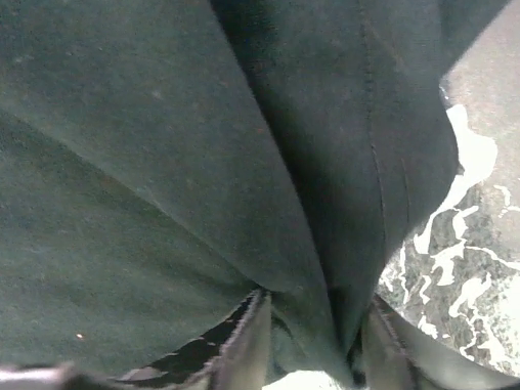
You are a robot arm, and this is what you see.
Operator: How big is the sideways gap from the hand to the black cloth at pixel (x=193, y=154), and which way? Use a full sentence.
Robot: Lining my fingers up with the black cloth takes a sideways move of 3.3 cm left.
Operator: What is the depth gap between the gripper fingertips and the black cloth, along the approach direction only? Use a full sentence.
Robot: Depth-wise, along the approach, the black cloth lies in front of the fingers by 1.0 cm.
